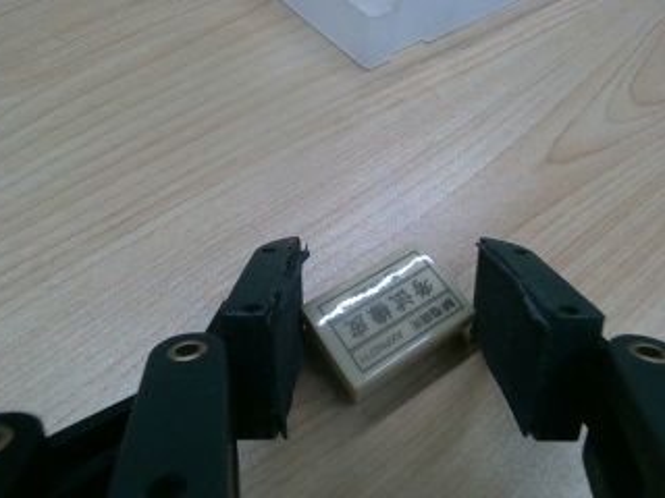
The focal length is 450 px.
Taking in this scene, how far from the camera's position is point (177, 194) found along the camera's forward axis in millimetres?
134

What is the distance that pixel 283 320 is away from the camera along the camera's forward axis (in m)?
0.077

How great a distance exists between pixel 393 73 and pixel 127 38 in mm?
101

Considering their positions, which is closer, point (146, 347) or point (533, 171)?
point (146, 347)

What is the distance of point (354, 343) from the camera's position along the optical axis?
0.304 ft

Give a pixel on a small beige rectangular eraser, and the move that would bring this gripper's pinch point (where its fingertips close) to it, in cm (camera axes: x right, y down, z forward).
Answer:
(389,318), offset (0.0, 0.8, -1.5)

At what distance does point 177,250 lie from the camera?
12.4cm

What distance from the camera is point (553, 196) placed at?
13.3 centimetres

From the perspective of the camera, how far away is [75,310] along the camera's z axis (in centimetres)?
11.5

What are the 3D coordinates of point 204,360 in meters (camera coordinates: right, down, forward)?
(-0.018, 0.015, 0.063)

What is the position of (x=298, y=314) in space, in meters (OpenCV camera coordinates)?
(-0.007, 0.013, 0.090)

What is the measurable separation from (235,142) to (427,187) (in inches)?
2.43

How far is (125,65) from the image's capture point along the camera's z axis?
0.537 feet

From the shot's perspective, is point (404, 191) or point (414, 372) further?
point (404, 191)

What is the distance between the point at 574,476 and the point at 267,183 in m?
0.107

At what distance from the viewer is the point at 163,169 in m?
0.139

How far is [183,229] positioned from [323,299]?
0.056m

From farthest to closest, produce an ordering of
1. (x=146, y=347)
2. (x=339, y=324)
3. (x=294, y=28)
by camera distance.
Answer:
(x=294, y=28) → (x=146, y=347) → (x=339, y=324)
